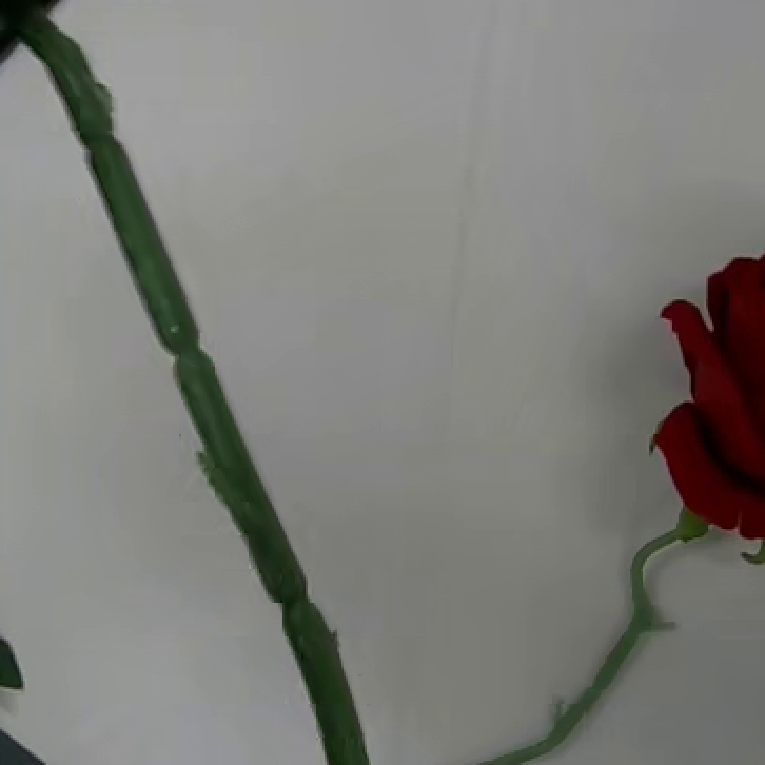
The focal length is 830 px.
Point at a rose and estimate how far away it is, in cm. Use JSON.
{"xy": [734, 445], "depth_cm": 24.4}
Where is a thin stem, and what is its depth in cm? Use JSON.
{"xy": [641, 614], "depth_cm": 32.1}
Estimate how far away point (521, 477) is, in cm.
35.0
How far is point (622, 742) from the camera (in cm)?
33.2
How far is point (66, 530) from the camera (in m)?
0.58
